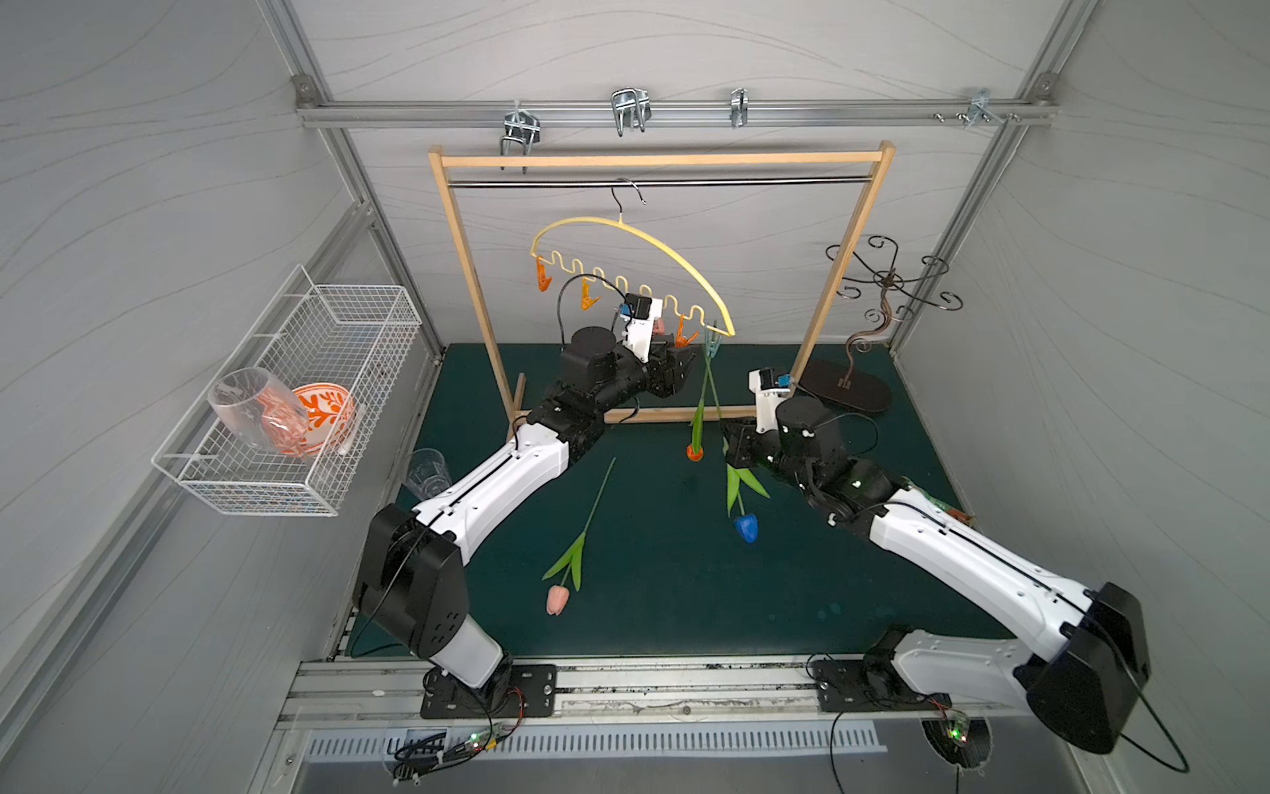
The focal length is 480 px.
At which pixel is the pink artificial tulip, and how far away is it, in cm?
(558, 599), 81.9 cm
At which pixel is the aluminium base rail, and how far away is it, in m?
(585, 689), 0.767 m
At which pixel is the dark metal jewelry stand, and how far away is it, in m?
(845, 382), 1.138 m
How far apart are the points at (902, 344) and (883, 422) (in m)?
0.28
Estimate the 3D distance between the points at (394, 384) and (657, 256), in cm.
44.8
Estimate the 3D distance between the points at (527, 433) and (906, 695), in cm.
61.2
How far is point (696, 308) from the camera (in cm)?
74.5
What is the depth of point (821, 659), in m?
0.78
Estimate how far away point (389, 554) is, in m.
0.44
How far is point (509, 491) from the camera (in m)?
0.51
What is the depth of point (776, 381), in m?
0.67
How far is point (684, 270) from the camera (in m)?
0.71
